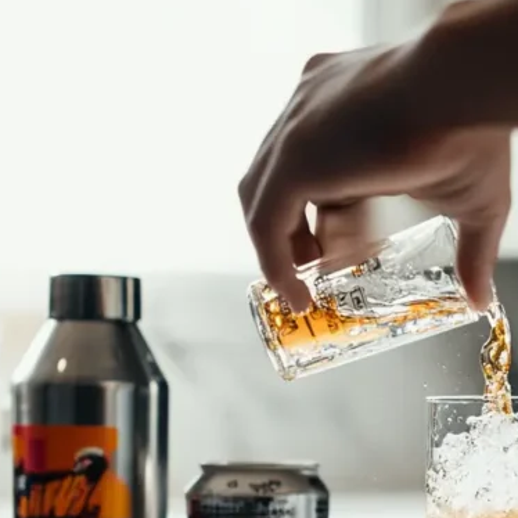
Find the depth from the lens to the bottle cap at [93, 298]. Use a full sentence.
Relative to the camera, the bottle cap at [93, 298] sits at a depth of 143.3cm.
